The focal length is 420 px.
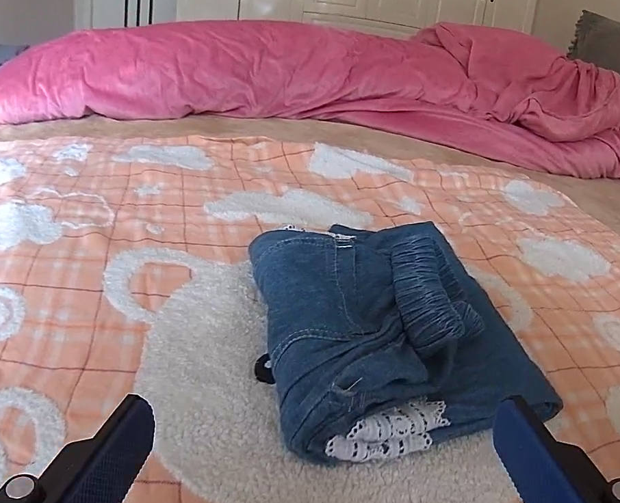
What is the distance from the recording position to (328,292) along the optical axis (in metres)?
0.268

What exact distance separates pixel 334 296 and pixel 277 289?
0.037 metres

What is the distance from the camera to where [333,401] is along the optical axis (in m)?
0.196

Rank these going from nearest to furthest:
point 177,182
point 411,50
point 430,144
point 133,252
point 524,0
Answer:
point 133,252 → point 177,182 → point 430,144 → point 411,50 → point 524,0

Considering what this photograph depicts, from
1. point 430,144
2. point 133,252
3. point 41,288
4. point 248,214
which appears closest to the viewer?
point 41,288

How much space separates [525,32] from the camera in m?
2.444

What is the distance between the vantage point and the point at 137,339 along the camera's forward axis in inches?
10.93

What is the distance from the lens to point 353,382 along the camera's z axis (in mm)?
203

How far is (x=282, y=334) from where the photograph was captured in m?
0.241

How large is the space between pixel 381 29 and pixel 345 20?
0.239 m

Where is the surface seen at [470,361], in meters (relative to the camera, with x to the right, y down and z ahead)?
(0.113, 0.076, 0.273)

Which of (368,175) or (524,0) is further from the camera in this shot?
(524,0)

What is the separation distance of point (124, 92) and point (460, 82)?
0.696m

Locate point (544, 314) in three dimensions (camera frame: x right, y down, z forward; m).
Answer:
(0.223, 0.056, 0.354)

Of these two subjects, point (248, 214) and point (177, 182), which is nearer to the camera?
point (248, 214)

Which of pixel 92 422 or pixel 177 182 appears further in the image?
pixel 177 182

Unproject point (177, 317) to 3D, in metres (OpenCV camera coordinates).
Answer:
(-0.100, 0.048, 0.304)

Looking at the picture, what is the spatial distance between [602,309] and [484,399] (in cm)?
25.0

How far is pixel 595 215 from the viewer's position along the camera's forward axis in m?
0.619

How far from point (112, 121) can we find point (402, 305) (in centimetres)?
70.4

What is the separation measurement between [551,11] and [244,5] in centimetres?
204.4

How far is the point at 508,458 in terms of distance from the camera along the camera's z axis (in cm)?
9.1

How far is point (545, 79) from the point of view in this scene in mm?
826
